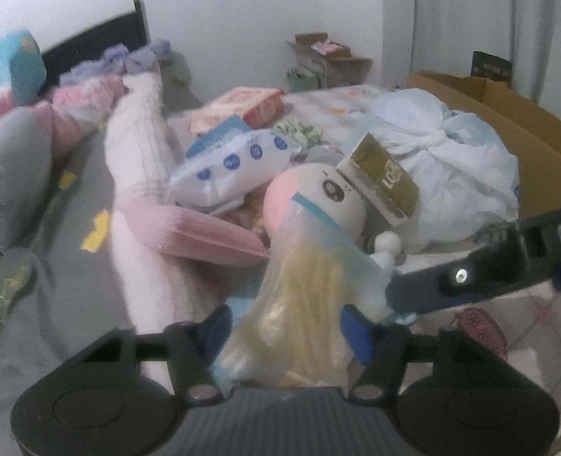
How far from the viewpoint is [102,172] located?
35.1 cm

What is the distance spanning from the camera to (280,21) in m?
1.595

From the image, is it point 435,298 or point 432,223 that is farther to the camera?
point 432,223

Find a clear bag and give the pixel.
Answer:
[302,289]

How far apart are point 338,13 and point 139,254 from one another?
2090 mm

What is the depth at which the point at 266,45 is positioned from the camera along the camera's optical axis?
66.50 inches

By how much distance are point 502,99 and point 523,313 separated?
0.478 m

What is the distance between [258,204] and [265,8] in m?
1.948

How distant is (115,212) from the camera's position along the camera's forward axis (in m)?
0.250

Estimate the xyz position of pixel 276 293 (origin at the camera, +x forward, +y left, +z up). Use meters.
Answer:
(0.163, 0.003, -0.038)

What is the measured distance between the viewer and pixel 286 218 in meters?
0.188

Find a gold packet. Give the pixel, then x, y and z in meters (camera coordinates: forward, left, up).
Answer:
(381, 180), at (0.217, -0.082, 0.039)

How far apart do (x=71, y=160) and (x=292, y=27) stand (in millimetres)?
1865

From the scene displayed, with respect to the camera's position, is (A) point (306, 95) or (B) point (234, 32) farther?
(B) point (234, 32)

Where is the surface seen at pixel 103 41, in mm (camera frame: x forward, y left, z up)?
(1221, 1122, 1216)

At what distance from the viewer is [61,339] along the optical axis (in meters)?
0.150

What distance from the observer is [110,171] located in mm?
338

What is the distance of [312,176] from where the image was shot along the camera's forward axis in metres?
0.216

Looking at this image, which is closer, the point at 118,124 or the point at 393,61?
the point at 118,124
